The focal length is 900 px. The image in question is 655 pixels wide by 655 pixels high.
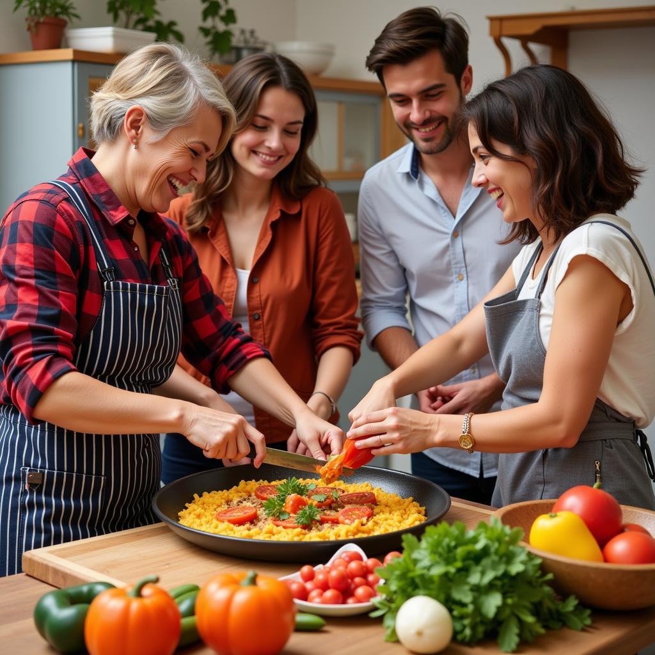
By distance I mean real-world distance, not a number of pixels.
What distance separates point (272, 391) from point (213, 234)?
1.75 feet

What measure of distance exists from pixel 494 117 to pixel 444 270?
0.75m

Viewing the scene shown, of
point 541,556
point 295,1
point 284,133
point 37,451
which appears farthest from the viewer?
point 295,1

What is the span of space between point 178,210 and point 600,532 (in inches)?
60.0

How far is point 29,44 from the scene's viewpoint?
12.6ft

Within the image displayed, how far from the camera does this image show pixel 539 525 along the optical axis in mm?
1288

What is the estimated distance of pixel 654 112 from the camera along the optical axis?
373cm

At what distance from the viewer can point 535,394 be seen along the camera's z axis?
176 cm

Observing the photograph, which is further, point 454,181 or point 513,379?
point 454,181

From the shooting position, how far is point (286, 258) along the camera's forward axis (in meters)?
2.37

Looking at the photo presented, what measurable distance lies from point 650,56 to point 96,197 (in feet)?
9.19

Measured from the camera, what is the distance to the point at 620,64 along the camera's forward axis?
12.4ft

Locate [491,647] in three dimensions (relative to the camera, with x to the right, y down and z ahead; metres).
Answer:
(0.22, 0.43, 1.20)

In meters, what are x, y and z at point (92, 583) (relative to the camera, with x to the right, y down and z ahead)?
(-0.33, 0.36, 1.27)

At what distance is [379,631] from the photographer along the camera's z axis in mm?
1254

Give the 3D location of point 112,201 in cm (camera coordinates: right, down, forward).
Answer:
(-41, -24, 172)

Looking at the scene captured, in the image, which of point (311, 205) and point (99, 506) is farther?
point (311, 205)

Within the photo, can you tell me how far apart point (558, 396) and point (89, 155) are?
104 centimetres

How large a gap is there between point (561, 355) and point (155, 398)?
2.38 feet

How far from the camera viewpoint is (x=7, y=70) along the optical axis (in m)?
3.57

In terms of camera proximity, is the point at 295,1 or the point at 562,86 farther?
the point at 295,1

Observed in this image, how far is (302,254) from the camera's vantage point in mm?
2369

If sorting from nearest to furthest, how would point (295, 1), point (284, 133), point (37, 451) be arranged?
1. point (37, 451)
2. point (284, 133)
3. point (295, 1)
